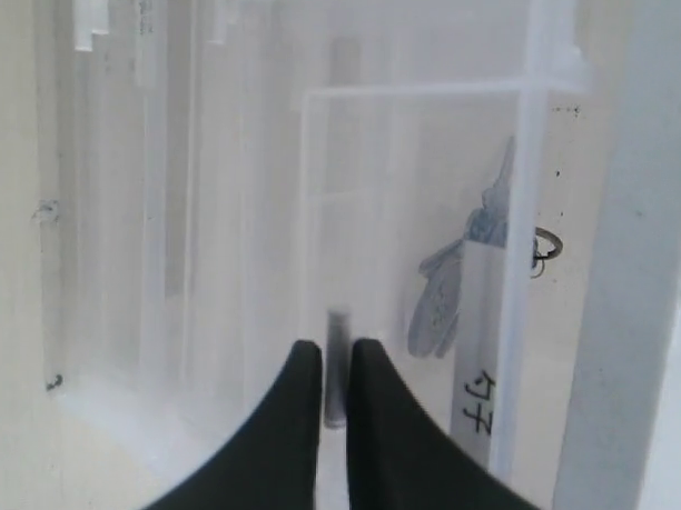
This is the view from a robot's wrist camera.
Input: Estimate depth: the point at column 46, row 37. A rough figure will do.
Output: Maybe 22 centimetres.
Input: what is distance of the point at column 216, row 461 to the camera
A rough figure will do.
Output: Close to 7 centimetres.
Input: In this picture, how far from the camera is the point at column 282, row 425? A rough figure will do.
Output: 8 centimetres.
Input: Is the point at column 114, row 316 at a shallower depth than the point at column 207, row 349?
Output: Yes
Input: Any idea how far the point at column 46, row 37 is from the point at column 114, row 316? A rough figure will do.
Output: Approximately 13 centimetres.
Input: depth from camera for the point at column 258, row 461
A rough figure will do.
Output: Roughly 7 centimetres.
